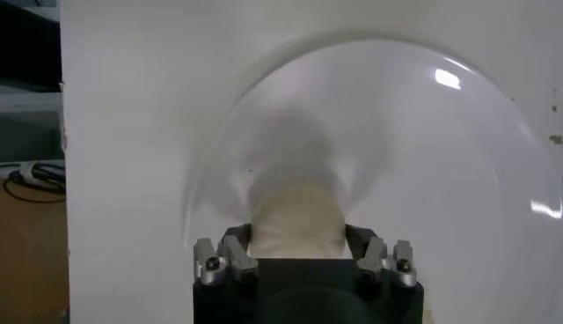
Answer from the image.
The range from the camera to the spot at 94,18 is 241 millimeters.
The Euclidean distance from the spot at 387,51 to the spot at 471,106 measures 88 millimeters.
The z-distance from the camera to the spot at 471,106 is 244 millimeters.
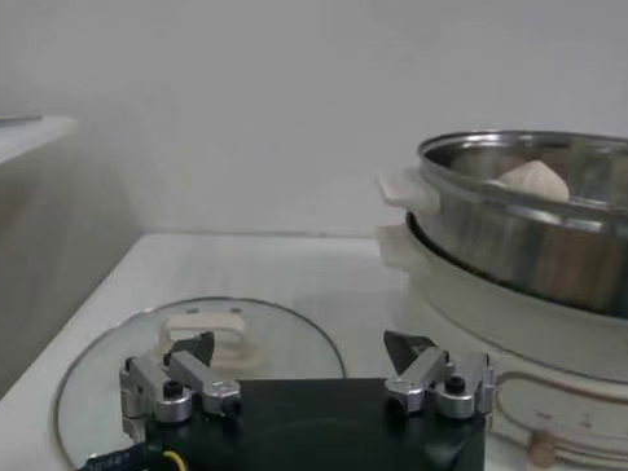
The range from the camera to the cover near 282,339 is 481 millimeters.
The Euclidean distance from the cover near 282,339 to the spot at 583,401 measures 280 millimeters.
The z-distance from the camera to the spot at 21,418 is 362 millimeters.
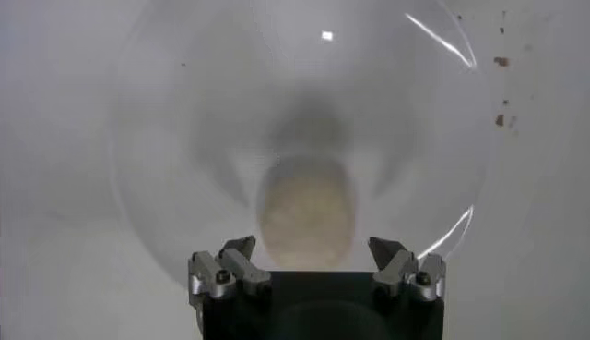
The range from the camera to the spot at 349,91 is 264 millimeters.
The Euclidean distance from the spot at 366,117 to the baozi near 306,214 measures 100 millimeters.
The z-distance from the camera to the baozi near 306,214 is 262 millimeters.
